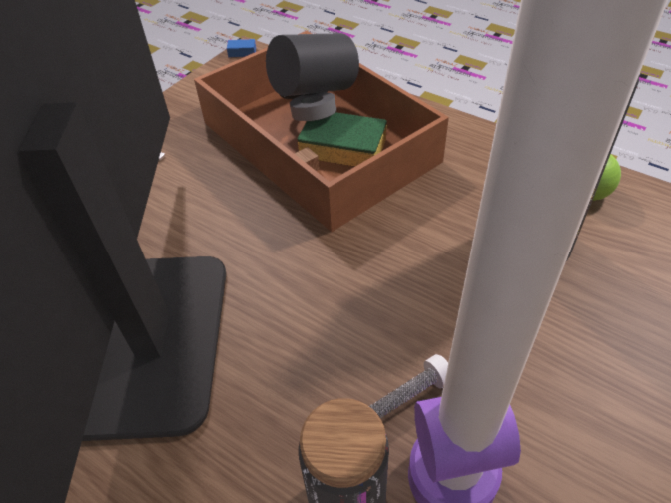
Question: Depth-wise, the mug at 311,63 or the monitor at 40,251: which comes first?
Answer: That's the monitor.

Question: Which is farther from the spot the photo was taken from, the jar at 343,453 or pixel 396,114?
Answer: I'd go with pixel 396,114.

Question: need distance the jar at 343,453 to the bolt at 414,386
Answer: My estimate is 17.3 centimeters.

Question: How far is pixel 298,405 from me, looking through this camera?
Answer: Approximately 57.9 centimeters.

